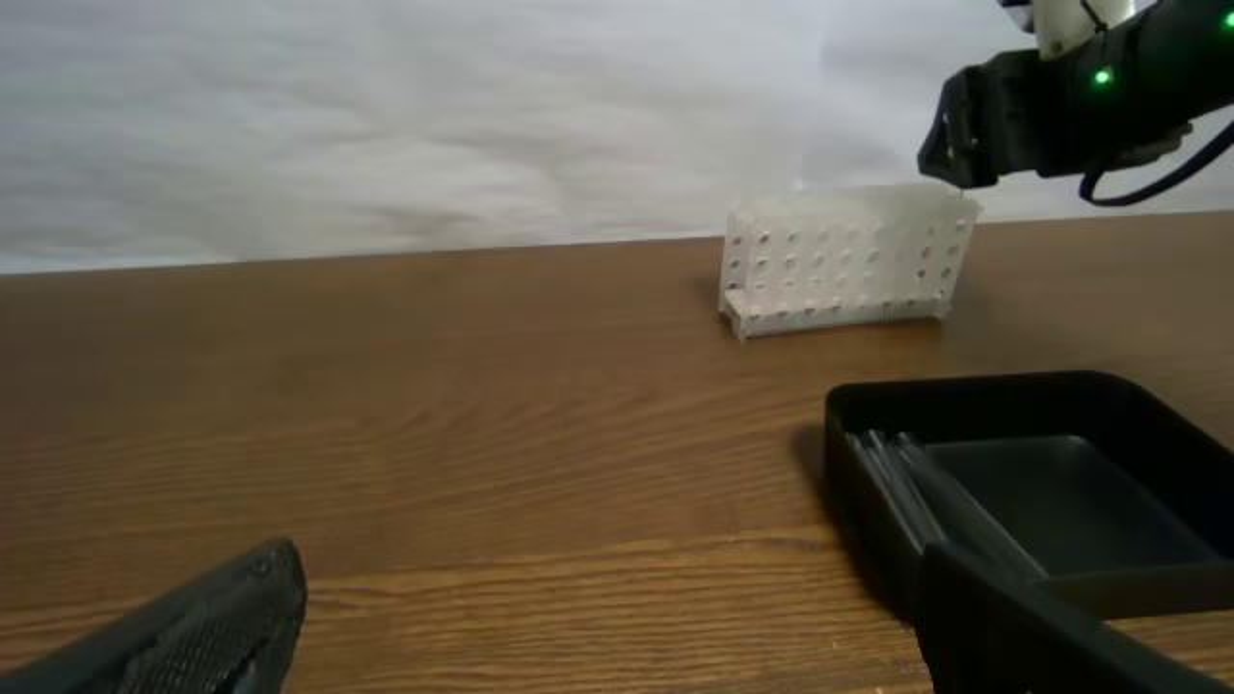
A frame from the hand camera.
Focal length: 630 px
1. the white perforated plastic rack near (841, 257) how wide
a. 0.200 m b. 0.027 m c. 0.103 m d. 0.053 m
c. 0.103 m
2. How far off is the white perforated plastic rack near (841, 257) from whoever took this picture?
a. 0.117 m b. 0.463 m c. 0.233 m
b. 0.463 m
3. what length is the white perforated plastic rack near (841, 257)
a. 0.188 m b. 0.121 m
a. 0.188 m
